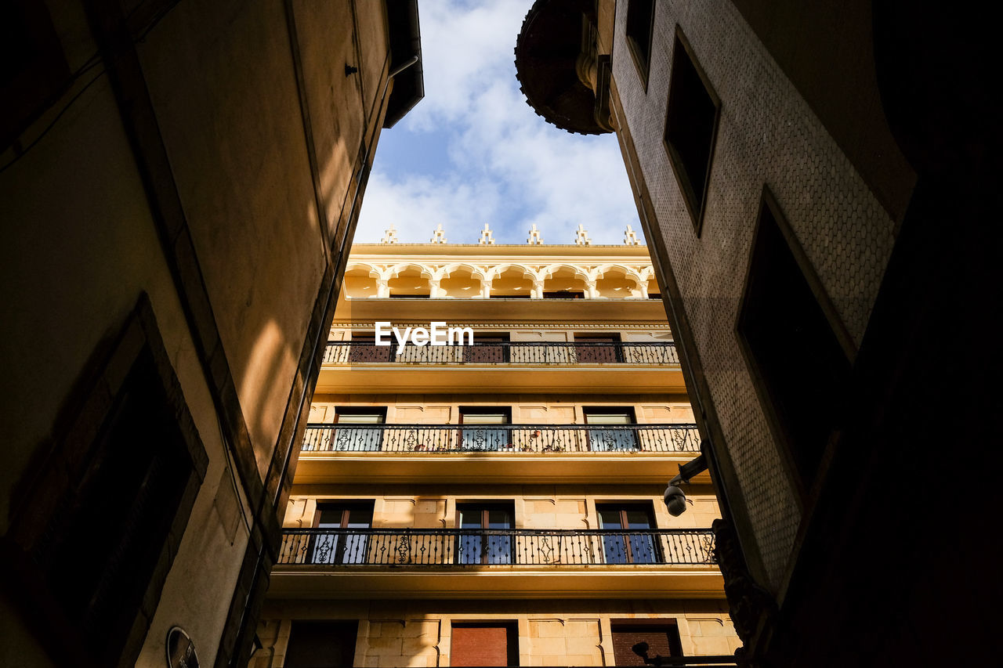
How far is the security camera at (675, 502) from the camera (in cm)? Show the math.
Endpoints: (675, 485), (675, 516)
Physical size ≈ 37.0 cm
Size in the image = 516 - 485 = 31 px
Focal length ≈ 720 px
Depth = focal length · physical size / size in the image = 720 · 37.0 / 31 = 859.4 cm
